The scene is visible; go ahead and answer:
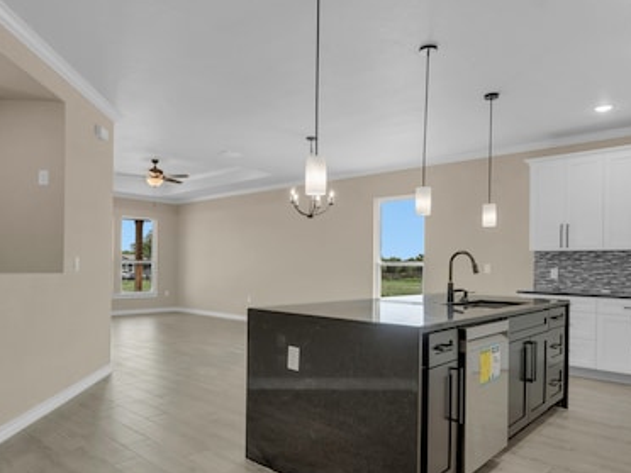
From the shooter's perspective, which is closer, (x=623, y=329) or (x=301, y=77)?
(x=301, y=77)

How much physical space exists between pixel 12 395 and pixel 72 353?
0.82 metres

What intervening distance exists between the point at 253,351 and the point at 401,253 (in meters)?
5.04

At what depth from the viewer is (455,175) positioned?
6.57 metres

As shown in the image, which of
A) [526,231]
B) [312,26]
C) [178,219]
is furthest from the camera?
[178,219]

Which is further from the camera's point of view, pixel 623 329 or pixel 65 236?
pixel 623 329

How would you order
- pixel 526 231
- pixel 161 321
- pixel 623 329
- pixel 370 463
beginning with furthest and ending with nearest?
pixel 161 321 → pixel 526 231 → pixel 623 329 → pixel 370 463

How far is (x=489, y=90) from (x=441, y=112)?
2.13 ft

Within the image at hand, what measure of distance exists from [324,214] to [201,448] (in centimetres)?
574

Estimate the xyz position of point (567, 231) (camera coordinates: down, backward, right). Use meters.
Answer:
(-0.04, -5.21, 2.84)

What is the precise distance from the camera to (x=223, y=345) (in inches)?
250

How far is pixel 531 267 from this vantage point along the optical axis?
5747 millimetres

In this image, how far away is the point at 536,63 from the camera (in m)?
3.67

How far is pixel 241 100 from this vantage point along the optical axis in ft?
14.8

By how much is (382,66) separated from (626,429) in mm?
3310

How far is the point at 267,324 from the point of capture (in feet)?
8.35

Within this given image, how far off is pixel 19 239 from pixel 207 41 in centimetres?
217

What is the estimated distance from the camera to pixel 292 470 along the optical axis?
236cm

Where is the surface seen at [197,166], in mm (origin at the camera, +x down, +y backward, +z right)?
(-1177, -7791, -2055)

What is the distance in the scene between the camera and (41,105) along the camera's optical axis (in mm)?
3653

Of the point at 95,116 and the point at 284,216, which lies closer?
the point at 95,116

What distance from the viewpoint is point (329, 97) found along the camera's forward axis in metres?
4.36

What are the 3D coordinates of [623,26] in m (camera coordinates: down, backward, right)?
(-1.35, -3.11, 1.99)
